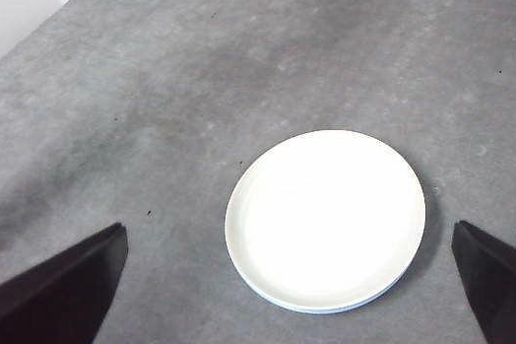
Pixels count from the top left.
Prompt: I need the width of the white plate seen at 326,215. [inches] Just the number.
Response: 7.9

